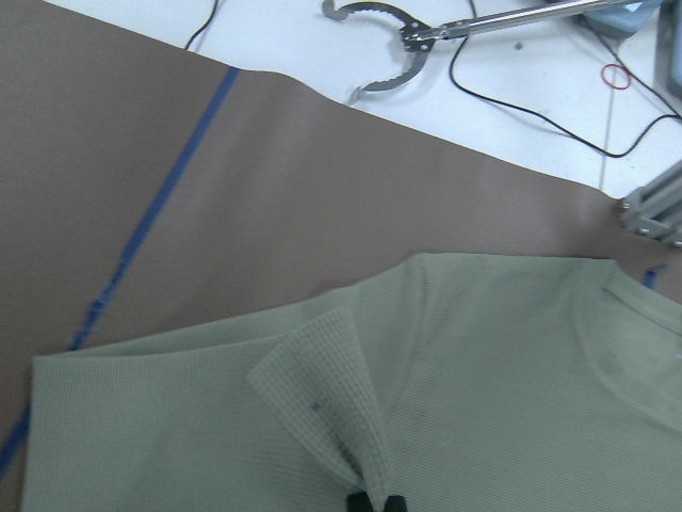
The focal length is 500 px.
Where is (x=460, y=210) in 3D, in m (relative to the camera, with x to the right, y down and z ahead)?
(0.100, -0.041, 0.416)

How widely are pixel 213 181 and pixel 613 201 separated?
346 mm

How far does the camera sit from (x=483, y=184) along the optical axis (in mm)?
430

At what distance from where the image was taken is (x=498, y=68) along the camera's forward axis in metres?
0.629

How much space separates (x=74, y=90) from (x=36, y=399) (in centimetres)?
25.0

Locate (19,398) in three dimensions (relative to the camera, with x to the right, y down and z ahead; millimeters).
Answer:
(-206, 89, 316)

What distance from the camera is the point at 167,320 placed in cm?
34.8

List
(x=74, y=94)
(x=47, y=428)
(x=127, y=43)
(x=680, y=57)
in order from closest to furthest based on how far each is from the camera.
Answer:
(x=47, y=428), (x=74, y=94), (x=127, y=43), (x=680, y=57)

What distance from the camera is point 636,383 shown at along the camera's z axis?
379 millimetres

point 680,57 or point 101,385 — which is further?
point 680,57

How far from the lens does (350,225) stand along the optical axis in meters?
0.397

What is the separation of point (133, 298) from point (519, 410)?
287 mm

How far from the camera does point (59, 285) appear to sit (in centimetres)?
34.7

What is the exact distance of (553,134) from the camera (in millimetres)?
599

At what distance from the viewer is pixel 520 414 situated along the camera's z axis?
14.04 inches

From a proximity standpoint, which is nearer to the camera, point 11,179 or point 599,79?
point 11,179

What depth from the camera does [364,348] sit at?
0.360 metres

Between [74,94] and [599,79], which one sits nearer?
[74,94]

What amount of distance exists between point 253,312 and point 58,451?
0.486 ft

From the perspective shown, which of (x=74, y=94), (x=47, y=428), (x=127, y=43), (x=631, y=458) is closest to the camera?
(x=47, y=428)

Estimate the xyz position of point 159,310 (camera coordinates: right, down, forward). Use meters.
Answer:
(-0.129, 0.037, 0.350)

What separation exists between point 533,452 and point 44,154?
16.80 inches

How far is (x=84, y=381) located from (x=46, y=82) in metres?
0.253
